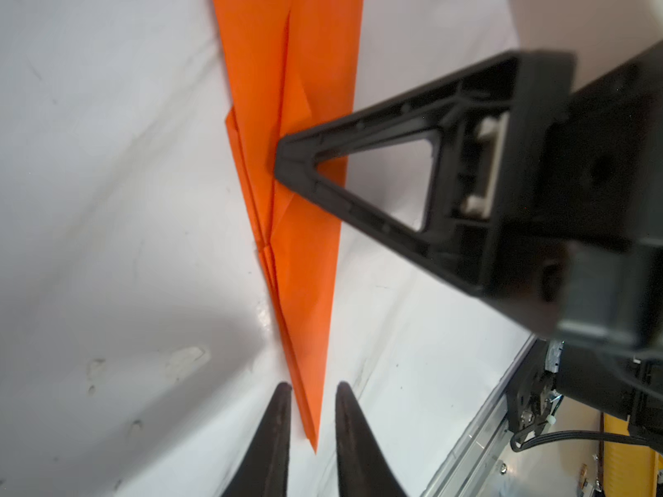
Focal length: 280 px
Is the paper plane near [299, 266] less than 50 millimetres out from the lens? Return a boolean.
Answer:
false
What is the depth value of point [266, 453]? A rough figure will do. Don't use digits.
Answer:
sixty-five millimetres
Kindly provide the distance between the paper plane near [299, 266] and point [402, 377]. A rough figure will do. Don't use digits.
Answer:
one hundred six millimetres
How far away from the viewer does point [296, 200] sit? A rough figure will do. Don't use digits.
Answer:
one hundred fourteen millimetres
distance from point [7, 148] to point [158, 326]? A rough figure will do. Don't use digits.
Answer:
fifty-eight millimetres
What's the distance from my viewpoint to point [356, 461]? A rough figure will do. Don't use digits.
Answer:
sixty-five millimetres
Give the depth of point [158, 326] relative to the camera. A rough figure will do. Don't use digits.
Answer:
eighty-eight millimetres
